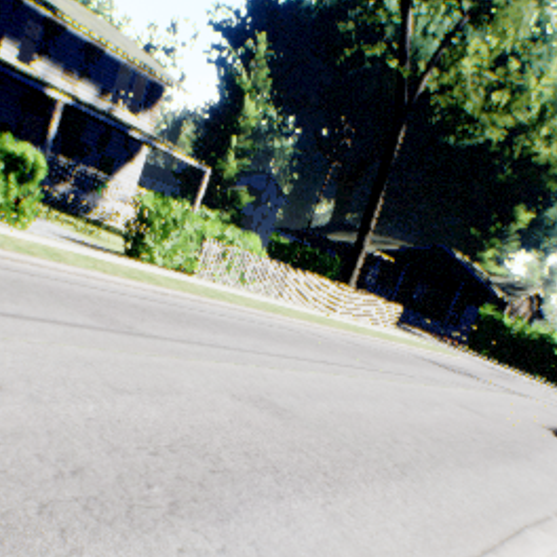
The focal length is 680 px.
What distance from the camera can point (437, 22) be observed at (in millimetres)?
82134

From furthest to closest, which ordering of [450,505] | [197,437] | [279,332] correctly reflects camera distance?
[279,332] → [450,505] → [197,437]

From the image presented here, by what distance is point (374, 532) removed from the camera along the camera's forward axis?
4.64 meters

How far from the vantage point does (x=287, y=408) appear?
7.74 metres

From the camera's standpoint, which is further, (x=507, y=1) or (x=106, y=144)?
(x=106, y=144)

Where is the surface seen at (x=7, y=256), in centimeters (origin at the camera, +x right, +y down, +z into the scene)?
(-442, -27, 1106)

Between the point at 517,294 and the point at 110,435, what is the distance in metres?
58.0

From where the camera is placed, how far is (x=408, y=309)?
62.1 meters

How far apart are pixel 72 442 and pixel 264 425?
2.64 metres

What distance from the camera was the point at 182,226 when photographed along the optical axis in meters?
19.5

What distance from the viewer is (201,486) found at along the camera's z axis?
169 inches

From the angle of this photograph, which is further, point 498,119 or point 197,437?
point 498,119

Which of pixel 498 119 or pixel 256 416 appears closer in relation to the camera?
pixel 256 416

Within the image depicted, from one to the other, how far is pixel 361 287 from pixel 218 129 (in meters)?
19.7

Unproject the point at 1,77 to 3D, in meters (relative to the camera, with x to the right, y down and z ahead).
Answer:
(-12.23, -8.44, 31.41)

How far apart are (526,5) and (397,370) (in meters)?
16.3

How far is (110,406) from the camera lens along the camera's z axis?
5.32 m

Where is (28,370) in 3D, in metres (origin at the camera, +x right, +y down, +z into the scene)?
(-2.08, 0.79, 5.48)

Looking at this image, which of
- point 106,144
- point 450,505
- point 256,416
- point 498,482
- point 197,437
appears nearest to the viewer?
point 197,437

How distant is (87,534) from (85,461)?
945mm

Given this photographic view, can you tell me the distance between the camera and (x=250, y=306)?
686 inches

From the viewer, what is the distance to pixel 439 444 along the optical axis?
899cm

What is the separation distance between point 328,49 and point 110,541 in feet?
258
